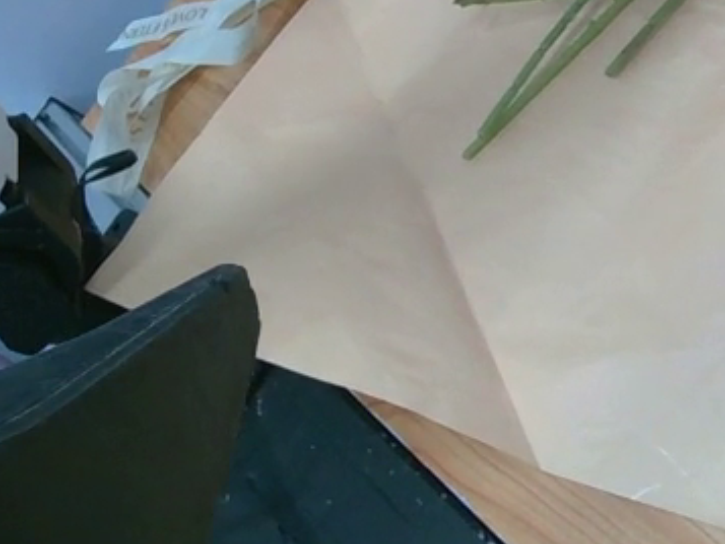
Question: Which one is more distant from the lens: point (721,279) or point (478,295)?
Answer: Point (478,295) is the more distant one.

Question: Distance of point (628,232) from the lens?
Answer: Roughly 357 mm.

Question: What depth does the camera see point (112,250) at?
Answer: Roughly 491 mm from the viewpoint.

Question: depth of point (464,350)
Answer: Depth: 391 mm.

